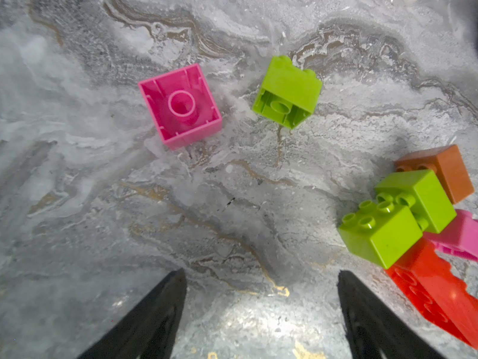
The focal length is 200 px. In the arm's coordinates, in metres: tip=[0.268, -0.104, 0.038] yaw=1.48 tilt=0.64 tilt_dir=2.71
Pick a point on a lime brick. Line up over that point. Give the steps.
Lime brick: at (286, 100)
Going straight down, the gripper lands at: (249, 263)
Error right in the image ≈ 0.014 m
Error up in the image ≈ 0.086 m
Image right, in the arm's axes = (cos(yaw), sin(yaw)) = (cos(1.48), sin(1.48)) = (0.091, 0.996)
Image up, in the arm's axes = (-sin(yaw), cos(yaw)) = (-0.996, 0.091)
Move = error right * image right + error up * image up = 0.014 * (0.091, 0.996) + 0.086 * (-0.996, 0.091) = (-0.084, 0.022) m
New position = tip + move = (0.268, -0.104) + (-0.084, 0.022) = (0.184, -0.082) m
Distance to move = sqrt((-0.084)^2 + 0.022^2) = 0.087 m
Lined up before the move (within 0.02 m)? 0.087 >= 0.02, so no
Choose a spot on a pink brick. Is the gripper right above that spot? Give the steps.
Pink brick: at (466, 240)
Going straight down, the gripper lands at: (249, 263)
Error right in the image ≈ 0.130 m
Error up in the image ≈ 0.013 m
Image right, in the arm's axes = (cos(yaw), sin(yaw)) = (cos(1.48), sin(1.48)) = (0.091, 0.996)
Image up, in the arm's axes = (-sin(yaw), cos(yaw)) = (-0.996, 0.091)
Move = error right * image right + error up * image up = 0.130 * (0.091, 0.996) + 0.013 * (-0.996, 0.091) = (-0.001, 0.131) m
New position = tip + move = (0.268, -0.104) + (-0.001, 0.131) = (0.267, 0.027) m
Distance to move = sqrt((-0.001)^2 + 0.131^2) = 0.131 m
Lined up (within 0.02 m)? 0.131 >= 0.02, so no
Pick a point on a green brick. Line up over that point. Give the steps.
Green brick: at (414, 188)
Going straight down, the gripper lands at: (249, 263)
Error right in the image ≈ 0.093 m
Error up in the image ≈ 0.043 m
Image right, in the arm's axes = (cos(yaw), sin(yaw)) = (cos(1.48), sin(1.48)) = (0.091, 0.996)
Image up, in the arm's axes = (-sin(yaw), cos(yaw)) = (-0.996, 0.091)
Move = error right * image right + error up * image up = 0.093 * (0.091, 0.996) + 0.043 * (-0.996, 0.091) = (-0.034, 0.097) m
New position = tip + move = (0.268, -0.104) + (-0.034, 0.097) = (0.234, -0.007) m
Distance to move = sqrt((-0.034)^2 + 0.097^2) = 0.103 m
Lined up before the move (within 0.02 m)? 0.103 >= 0.02, so no
